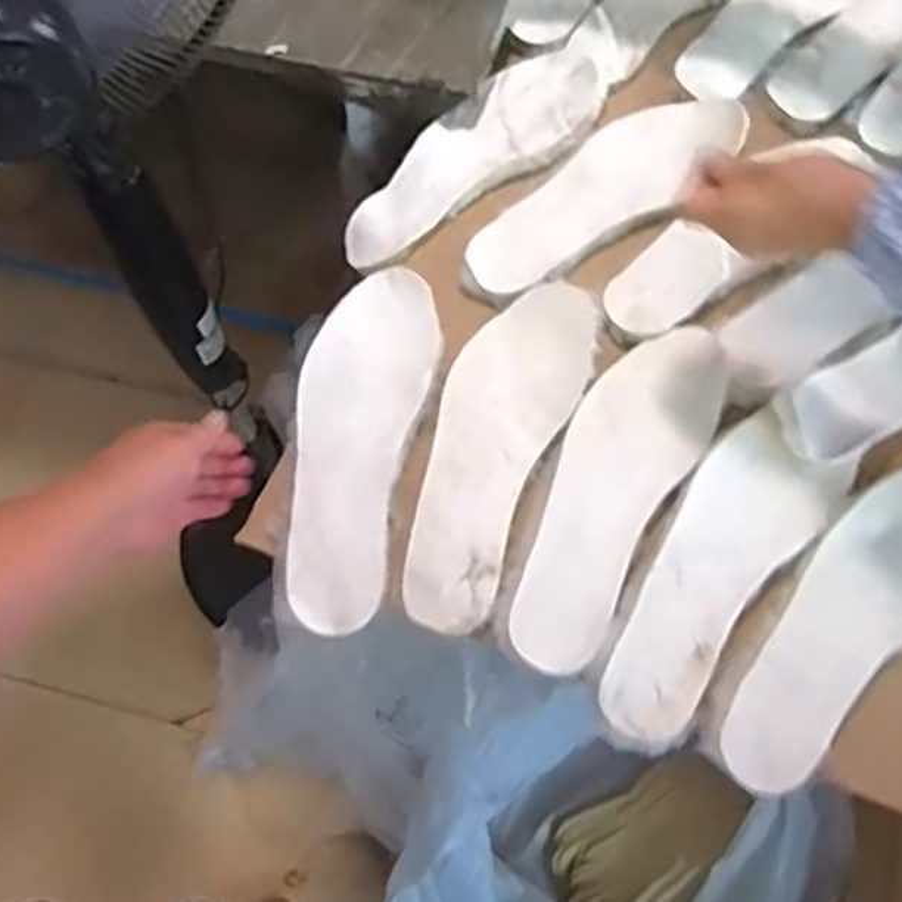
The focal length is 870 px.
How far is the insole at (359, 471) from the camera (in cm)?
63.8
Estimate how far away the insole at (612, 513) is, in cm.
62.9
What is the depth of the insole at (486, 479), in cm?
63.3
